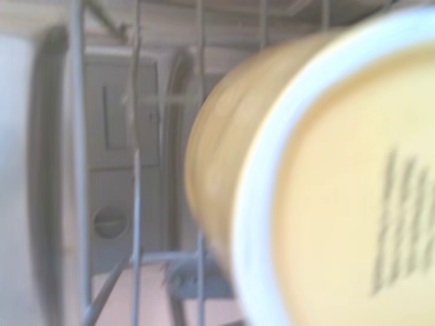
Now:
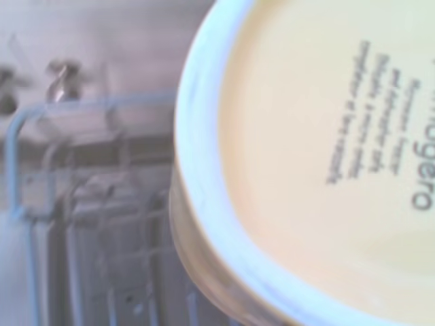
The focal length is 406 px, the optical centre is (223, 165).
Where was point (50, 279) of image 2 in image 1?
[31, 140]
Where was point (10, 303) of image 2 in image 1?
out of view
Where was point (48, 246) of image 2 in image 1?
[30, 96]
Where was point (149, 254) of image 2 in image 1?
[164, 130]
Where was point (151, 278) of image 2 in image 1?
[164, 161]
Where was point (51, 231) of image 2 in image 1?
[35, 76]
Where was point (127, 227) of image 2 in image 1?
[139, 90]
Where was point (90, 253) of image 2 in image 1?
[86, 116]
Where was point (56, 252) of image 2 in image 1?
[40, 107]
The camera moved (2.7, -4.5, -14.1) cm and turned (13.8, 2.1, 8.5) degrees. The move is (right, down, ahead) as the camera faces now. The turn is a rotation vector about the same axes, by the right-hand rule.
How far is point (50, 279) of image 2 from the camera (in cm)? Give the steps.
In image 1: (31, 140)
Lens distortion: small
Corrected for the turn = (31, 140) rotated by (-13.8, -2.1, -8.5) degrees = (13, 270)
Disparity in x = 13 − 50 = -37 px
Pixels from centre = 13 − 223 = -210 px
Depth = (focal length × move right − pixels from centre × move ahead) / disparity = (406 × 2.7 − (-210) × (-14.1)) / (-37) = (1096.2 − 2961) / (-37) = -1864.8 / (-37) = 50.4 cm
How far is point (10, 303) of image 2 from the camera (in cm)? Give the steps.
In image 1: out of view, so can't triangulate
Depth by eye ≈ 47.9 cm
